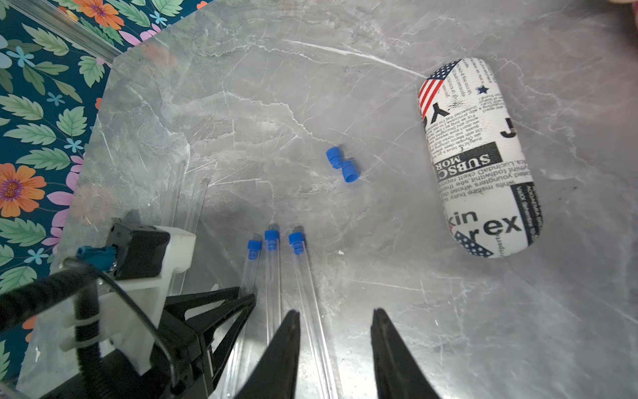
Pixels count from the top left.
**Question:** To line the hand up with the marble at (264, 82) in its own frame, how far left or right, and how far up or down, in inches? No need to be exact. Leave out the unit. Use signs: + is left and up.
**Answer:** (+4, +3)

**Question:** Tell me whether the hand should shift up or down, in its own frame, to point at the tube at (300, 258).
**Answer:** down

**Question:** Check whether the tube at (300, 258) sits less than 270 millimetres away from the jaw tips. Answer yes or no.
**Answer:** Yes.

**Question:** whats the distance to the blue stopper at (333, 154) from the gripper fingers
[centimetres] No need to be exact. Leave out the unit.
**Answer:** 18

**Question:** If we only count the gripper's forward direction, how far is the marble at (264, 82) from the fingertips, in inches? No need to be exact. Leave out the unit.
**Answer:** 12

